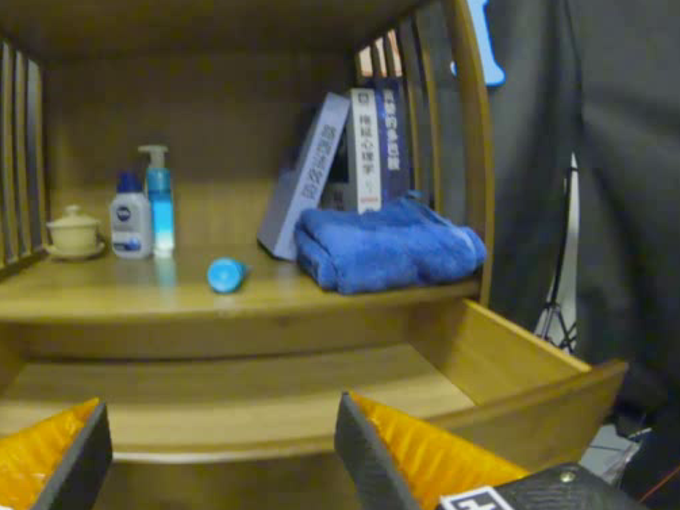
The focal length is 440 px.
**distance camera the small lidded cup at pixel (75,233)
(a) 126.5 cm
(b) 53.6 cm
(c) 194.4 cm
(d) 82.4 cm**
(b) 53.6 cm

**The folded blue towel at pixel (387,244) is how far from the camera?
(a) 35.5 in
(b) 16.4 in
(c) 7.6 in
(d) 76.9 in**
(b) 16.4 in

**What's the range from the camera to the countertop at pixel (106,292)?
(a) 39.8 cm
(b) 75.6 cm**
(a) 39.8 cm

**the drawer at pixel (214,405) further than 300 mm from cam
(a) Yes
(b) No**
(a) Yes

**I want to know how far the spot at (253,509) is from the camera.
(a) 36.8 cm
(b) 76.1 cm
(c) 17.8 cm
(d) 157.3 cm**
(c) 17.8 cm

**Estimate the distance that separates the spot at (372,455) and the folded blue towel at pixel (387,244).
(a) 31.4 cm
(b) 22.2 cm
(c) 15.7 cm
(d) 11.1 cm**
(a) 31.4 cm

